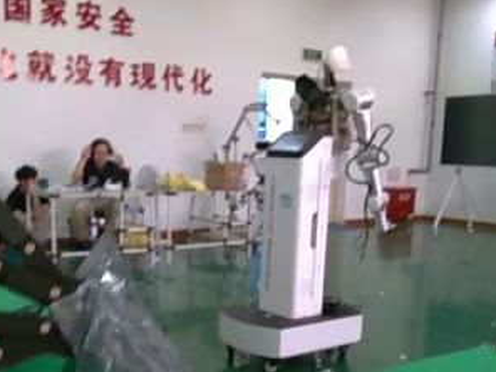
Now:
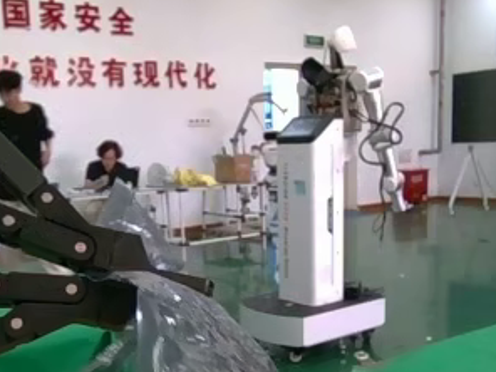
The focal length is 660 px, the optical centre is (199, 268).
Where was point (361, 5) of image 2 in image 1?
[359, 23]
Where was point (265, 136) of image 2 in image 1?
[257, 145]
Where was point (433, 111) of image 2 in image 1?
[424, 131]
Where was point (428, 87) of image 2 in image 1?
[421, 108]
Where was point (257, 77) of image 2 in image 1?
[253, 87]
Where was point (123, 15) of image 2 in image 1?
[124, 16]
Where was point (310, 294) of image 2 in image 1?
[290, 306]
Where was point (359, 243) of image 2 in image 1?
[343, 258]
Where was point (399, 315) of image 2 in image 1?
[377, 332]
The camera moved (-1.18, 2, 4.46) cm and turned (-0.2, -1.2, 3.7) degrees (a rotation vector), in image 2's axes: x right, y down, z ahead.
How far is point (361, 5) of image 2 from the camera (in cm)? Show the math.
Match in image 1: (359, 23)
Lens distortion: small
Corrected for the turn = (359, 23) rotated by (0.2, 1.2, -3.7) degrees = (358, 9)
Shift in y = 9 - 5 = 4 px, too small to triangulate
Estimated depth ≈ 725.1 cm
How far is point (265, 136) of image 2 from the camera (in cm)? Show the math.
Match in image 1: (257, 145)
Lens distortion: small
Corrected for the turn = (257, 145) rotated by (0.2, 1.2, -3.7) degrees = (263, 138)
Shift in x = 263 - 265 = -2 px, too small to triangulate
Estimated depth ≈ 672.1 cm
